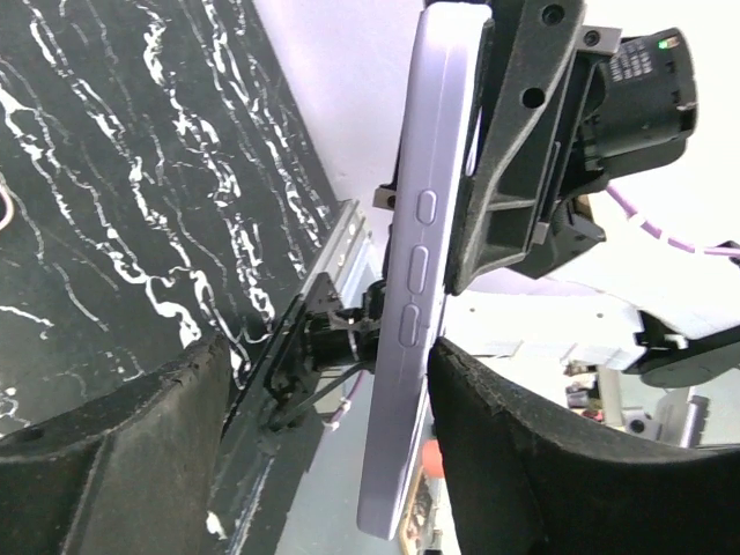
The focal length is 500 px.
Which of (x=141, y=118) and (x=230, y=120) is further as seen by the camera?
(x=230, y=120)

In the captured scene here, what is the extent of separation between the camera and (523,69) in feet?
0.60

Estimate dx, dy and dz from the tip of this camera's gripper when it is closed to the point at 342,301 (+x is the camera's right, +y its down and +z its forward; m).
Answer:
(-0.024, 0.012, 0.518)

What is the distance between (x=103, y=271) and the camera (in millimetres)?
319

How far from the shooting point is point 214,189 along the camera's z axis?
0.45 m

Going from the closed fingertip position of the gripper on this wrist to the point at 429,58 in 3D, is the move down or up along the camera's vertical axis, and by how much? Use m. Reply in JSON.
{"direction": "up", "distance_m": 0.059}

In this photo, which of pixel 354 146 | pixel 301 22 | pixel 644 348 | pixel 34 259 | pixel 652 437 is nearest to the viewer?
pixel 34 259

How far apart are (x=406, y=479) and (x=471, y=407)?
54 mm

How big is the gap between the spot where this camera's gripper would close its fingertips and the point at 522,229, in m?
0.11

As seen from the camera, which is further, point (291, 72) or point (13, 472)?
point (291, 72)

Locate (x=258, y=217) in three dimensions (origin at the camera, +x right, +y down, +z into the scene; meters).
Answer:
(-0.116, -0.061, 0.511)

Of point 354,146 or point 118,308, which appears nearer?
point 118,308

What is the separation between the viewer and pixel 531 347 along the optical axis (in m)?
0.48

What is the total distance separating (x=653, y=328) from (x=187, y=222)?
0.43m

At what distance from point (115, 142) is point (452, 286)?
30.4 cm

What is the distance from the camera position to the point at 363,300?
0.52m

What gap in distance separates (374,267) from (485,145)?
2.053ft

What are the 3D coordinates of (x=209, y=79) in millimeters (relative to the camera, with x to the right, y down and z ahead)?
(-156, -193, 476)

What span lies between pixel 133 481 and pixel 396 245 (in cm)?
6.6

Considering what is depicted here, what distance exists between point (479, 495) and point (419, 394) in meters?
0.04

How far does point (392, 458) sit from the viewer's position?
132mm

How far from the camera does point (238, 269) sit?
46.4 centimetres

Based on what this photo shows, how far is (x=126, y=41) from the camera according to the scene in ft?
1.24

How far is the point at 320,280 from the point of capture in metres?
0.61

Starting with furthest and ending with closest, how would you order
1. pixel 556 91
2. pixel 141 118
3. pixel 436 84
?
1. pixel 141 118
2. pixel 556 91
3. pixel 436 84

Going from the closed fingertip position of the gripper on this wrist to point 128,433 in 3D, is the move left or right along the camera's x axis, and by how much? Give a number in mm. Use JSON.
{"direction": "left", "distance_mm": 23}

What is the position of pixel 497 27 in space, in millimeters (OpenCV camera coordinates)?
(50, -98, 199)
